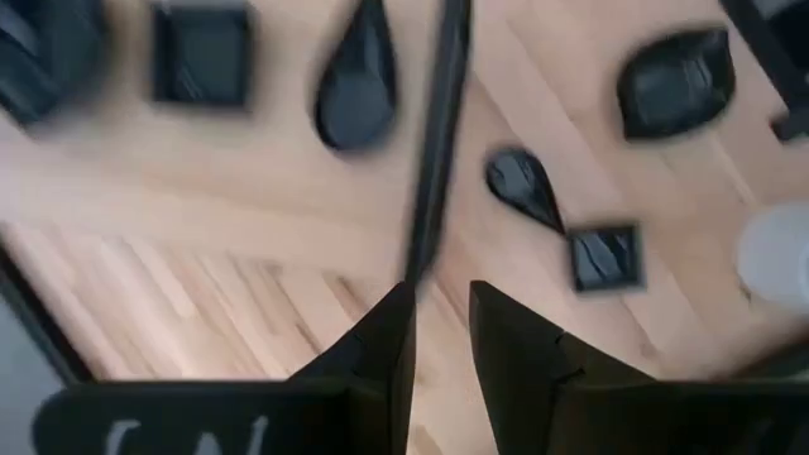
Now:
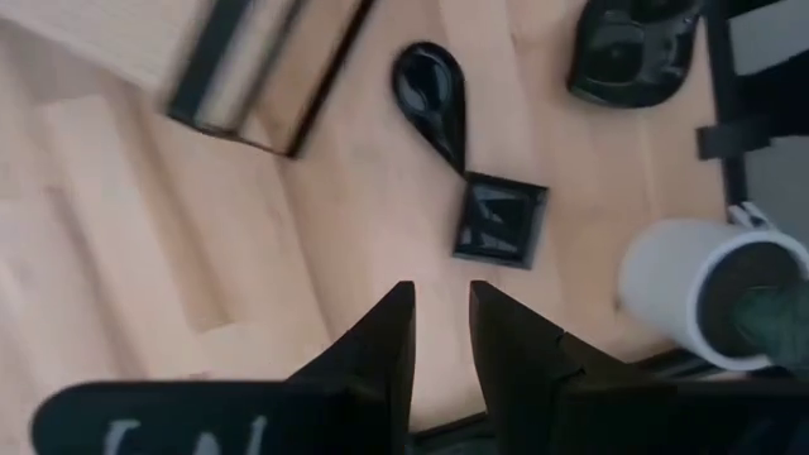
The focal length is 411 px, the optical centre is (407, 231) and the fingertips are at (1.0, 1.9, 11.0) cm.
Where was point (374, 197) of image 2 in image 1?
[501, 267]
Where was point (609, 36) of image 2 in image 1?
[649, 83]
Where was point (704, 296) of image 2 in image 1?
out of view
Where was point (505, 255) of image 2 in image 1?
[621, 283]
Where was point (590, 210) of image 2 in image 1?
[687, 223]
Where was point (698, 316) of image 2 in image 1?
out of view
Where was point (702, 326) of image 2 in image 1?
out of view
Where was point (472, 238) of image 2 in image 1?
[587, 278]
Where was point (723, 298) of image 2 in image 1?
out of view
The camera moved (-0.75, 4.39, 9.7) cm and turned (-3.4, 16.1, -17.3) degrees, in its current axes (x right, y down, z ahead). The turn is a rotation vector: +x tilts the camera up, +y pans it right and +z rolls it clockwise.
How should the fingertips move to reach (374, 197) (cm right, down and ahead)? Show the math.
Match in image 1: (501, 267)
Lens distortion: small
With the camera's turn undone = (501, 267) rotated by (3.4, -16.1, 17.3) degrees = (375, 251)
Parallax in y = 251 − 197 = 54 px
Pixels from centre = 251 − 231 = 20 px
Depth = (focal length × move down − pixels from centre × move ahead) / parallax = (411 × 4.39 − 20 × 9.7) / 54 = (1804.29 − 194) / 54 = 1610.29 / 54 = 29.8 cm
Right of the camera = (x − centre x) × depth / focal length = (374 − 407) × 29.8 / 411 = -2.4 cm
Down from the camera = (y − centre y) × depth / focal length = (197 − 231) × 29.8 / 411 = -2.5 cm
Offset = (right, down, depth) − fingertips = (-2.4, -2.5, 29.8) − (1.0, 1.9, 11.0) = (-3.4, -4.4, 18.8) cm
Between the fingers? no
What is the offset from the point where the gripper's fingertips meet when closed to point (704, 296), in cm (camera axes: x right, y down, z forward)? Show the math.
Match in image 1: out of view, so can't triangulate
Depth ≈ 26.3 cm
Right of the camera ≈ 19.3 cm
Down from the camera ≈ 4.2 cm
Offset = (right, down, depth) − fingertips = (19.3, 4.2, 26.3) − (1.0, 1.9, 11.0) = (18.3, 2.3, 15.3) cm
Between the fingers? no
